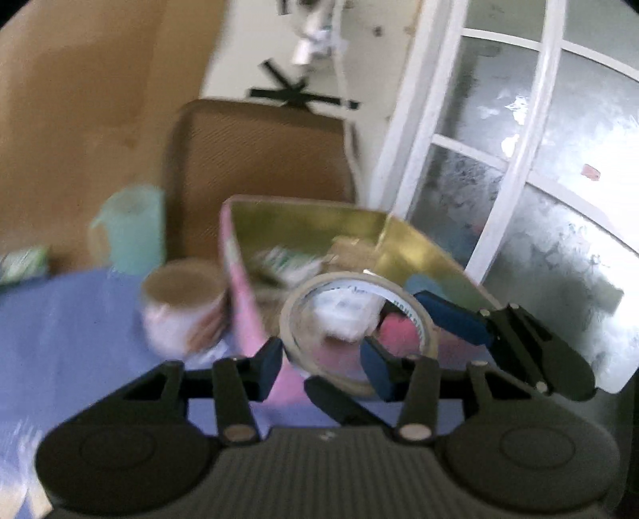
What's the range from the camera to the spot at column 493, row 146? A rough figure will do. 46 centimetres
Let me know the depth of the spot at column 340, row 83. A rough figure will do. 46 centimetres
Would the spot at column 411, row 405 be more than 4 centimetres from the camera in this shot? yep
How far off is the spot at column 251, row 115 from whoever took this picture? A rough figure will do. 39 centimetres
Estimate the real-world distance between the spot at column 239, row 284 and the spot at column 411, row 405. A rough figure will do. 21 centimetres
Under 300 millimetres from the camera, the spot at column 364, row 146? nope
